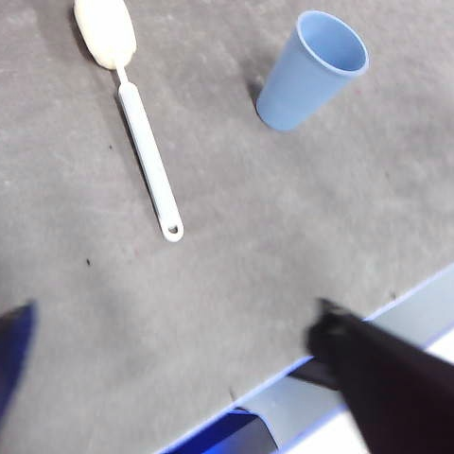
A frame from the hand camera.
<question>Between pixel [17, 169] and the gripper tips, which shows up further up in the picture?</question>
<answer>Pixel [17, 169] is further up in the picture.</answer>
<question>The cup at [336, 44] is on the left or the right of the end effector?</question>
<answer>The side of the gripper that the cup at [336, 44] is on is the right.</answer>
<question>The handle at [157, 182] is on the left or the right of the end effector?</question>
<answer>The side of the gripper that the handle at [157, 182] is on is the left.</answer>
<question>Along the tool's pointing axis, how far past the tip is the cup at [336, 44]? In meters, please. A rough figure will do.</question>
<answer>Measured along the approach axis, the fingertips are short of the cup at [336, 44] by 0.37 m.</answer>
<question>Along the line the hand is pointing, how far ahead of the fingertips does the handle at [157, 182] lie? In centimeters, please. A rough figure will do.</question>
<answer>In the gripper's forward direction, the gap from the tips to the handle at [157, 182] measures 26 cm.</answer>
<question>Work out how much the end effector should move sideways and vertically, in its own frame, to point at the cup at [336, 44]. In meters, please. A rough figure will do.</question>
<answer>In the gripper's own frame, pointing the fingers straight at the cup at [336, 44] calls for a shift of 0.16 m right and 0.09 m up.</answer>
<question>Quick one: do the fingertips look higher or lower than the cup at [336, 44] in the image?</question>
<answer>The fingertips are lower in the image.</answer>
